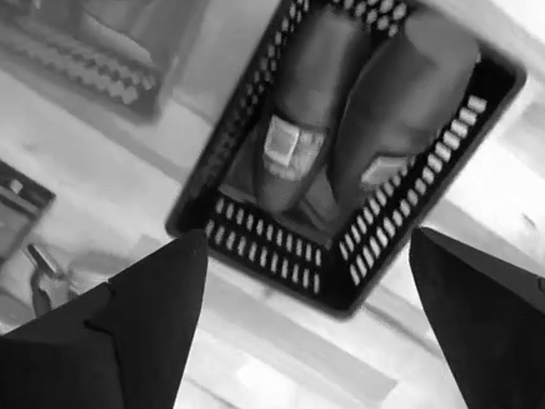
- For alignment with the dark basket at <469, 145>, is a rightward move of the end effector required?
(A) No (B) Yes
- (B)
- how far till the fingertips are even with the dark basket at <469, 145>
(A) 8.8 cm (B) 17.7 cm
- (A)
